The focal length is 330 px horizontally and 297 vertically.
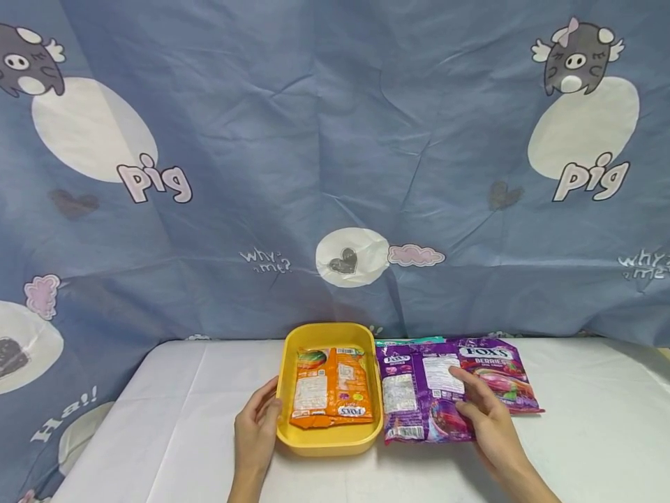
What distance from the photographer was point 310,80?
38.0cm

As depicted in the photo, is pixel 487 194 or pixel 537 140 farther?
pixel 487 194

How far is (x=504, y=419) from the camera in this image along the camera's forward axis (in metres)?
0.420

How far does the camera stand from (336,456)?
48.9 cm

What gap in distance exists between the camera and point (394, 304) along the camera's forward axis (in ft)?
2.018

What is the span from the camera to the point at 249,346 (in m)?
0.717

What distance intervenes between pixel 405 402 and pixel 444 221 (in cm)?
29.3

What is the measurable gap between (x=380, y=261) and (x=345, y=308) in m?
0.128

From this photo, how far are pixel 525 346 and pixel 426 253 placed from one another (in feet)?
1.030

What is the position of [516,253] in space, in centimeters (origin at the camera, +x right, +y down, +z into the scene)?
(28.9, 0.4, 52.6)

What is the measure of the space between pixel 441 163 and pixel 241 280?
1.249ft

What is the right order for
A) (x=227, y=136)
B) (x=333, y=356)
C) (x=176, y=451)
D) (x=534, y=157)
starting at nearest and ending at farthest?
(x=227, y=136), (x=534, y=157), (x=176, y=451), (x=333, y=356)

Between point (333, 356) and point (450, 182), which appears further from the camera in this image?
point (333, 356)

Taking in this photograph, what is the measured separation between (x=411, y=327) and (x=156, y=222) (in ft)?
1.623

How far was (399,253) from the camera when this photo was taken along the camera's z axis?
54.4 cm

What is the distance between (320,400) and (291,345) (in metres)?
0.116

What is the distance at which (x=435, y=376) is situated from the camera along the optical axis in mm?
495

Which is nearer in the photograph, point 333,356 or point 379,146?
point 379,146

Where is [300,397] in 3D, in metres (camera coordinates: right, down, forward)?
(-0.057, 0.270, 0.557)

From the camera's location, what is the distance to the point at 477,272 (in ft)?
1.857

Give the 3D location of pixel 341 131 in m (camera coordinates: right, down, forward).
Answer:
(0.009, -0.167, 0.417)

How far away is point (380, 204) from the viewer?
18.78 inches

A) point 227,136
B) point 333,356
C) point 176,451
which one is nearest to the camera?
point 227,136
